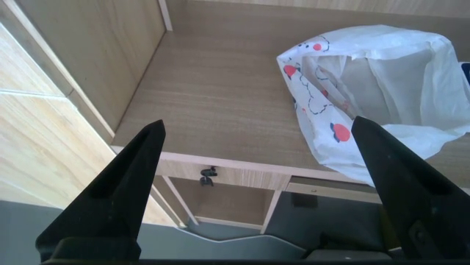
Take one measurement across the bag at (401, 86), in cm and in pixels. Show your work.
Physical size ~ 28.3 cm
Edges: (301, 128), (457, 63)
Size in pixels = sqrt((457 - 301)**2 + (128 - 63)**2) = 169 px
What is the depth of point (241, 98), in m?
0.47
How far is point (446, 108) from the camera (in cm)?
38.1
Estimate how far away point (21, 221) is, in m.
1.10
